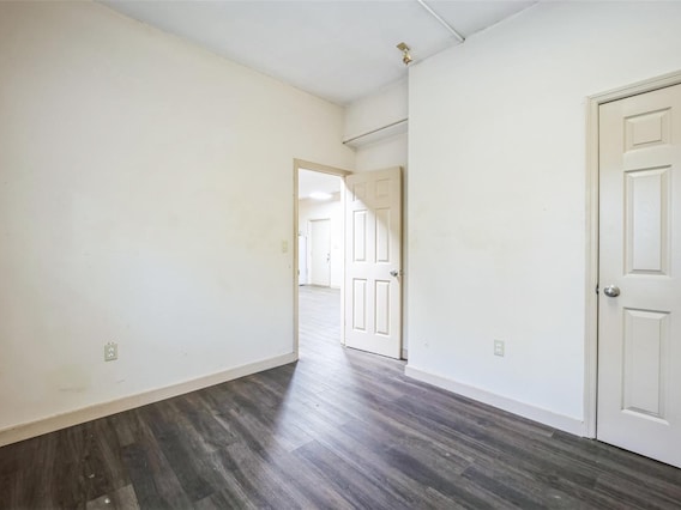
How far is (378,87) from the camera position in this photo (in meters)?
3.37

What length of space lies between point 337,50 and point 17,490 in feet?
11.4

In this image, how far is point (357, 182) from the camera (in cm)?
374

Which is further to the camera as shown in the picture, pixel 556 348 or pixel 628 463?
pixel 556 348

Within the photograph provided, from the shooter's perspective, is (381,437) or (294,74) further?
(294,74)

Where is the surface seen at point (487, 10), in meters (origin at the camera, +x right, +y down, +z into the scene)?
(1.03, -1.71, 2.23)

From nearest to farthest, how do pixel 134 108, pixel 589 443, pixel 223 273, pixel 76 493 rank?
pixel 76 493, pixel 589 443, pixel 134 108, pixel 223 273

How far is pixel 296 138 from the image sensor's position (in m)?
3.37

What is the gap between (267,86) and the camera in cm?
313

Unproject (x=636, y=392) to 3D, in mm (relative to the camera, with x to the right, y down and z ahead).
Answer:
(1704, 792, 1843)

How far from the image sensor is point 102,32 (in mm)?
2234

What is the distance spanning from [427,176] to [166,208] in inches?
86.2

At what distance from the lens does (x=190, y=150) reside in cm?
265

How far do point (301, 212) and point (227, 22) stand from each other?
8.00 m

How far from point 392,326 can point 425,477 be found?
183cm

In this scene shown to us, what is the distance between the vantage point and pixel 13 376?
6.42 ft

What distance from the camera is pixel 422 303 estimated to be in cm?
285

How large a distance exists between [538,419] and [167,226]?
3.06 m

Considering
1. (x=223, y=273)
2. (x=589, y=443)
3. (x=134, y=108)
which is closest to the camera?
(x=589, y=443)

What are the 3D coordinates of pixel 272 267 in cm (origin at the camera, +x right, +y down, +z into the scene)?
(-68, 13, 320)

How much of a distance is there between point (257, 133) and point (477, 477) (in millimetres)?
3104

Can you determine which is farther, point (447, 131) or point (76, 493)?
point (447, 131)

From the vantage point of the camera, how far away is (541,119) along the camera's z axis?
217 centimetres
